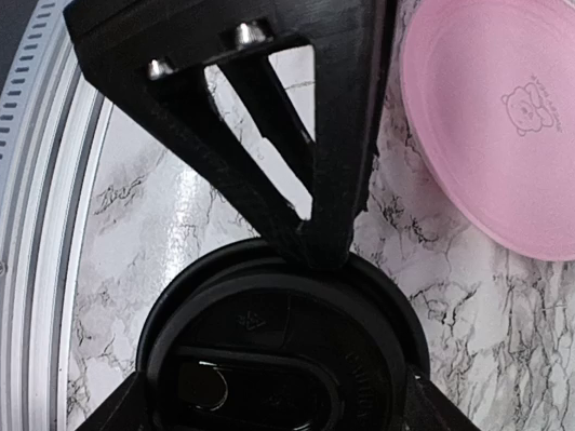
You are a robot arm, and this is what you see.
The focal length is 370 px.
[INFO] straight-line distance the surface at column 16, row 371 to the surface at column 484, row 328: 33 centimeters
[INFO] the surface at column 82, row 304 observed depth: 22 centimeters
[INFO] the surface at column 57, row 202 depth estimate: 23 centimeters
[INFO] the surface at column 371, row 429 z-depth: 9 centimeters
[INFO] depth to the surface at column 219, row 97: 23 centimeters
